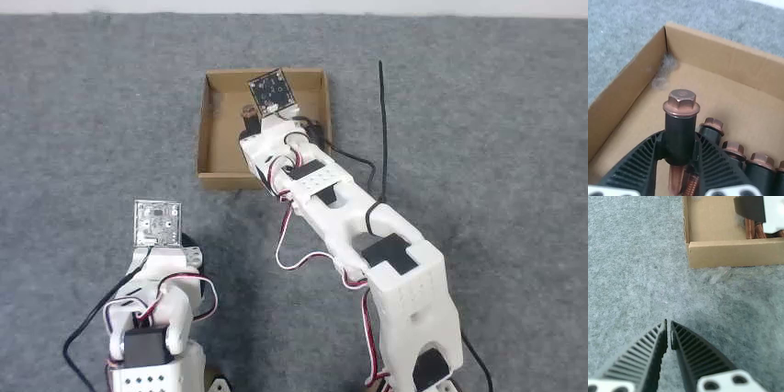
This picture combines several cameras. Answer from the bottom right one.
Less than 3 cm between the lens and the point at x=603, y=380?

No

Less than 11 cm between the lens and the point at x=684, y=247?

No

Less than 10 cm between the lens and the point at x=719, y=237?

No

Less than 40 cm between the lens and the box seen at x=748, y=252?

Yes

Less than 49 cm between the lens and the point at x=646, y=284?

Yes

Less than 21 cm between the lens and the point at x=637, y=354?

Yes

